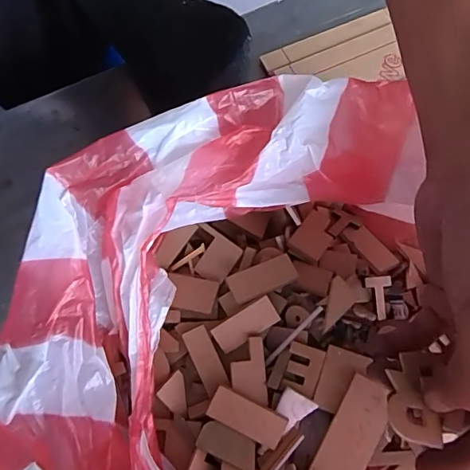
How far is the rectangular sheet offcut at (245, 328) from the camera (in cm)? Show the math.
Edge pixels: (216, 343), (274, 307)
Actual span: about 4.0 cm
Span in pixels = sqrt((274 - 216)^2 + (343 - 307)^2) = 68 px
Focal length: about 460 px
Distance from the camera = focal length * actual span / span in pixels = 460 * 4.0 / 68 = 27.1 cm
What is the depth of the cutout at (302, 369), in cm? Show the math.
Edge pixels: (313, 347), (298, 392)
Actual span: about 2.7 cm
Span in pixels = sqrt((313 - 298)^2 + (392 - 347)^2) = 47 px
Distance from the camera = focal length * actual span / span in pixels = 460 * 2.7 / 47 = 26.4 cm
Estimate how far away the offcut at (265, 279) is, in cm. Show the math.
Edge pixels: (230, 292), (294, 265)
Actual span: about 4.1 cm
Span in pixels = sqrt((294 - 230)^2 + (292 - 265)^2) = 69 px
Distance from the camera = focal length * actual span / span in pixels = 460 * 4.1 / 69 = 27.3 cm
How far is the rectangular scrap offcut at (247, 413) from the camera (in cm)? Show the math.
Edge pixels: (212, 399), (282, 436)
Actual span: about 4.4 cm
Span in pixels = sqrt((282 - 212)^2 + (436 - 399)^2) = 79 px
Distance from the camera = focal length * actual span / span in pixels = 460 * 4.4 / 79 = 25.6 cm
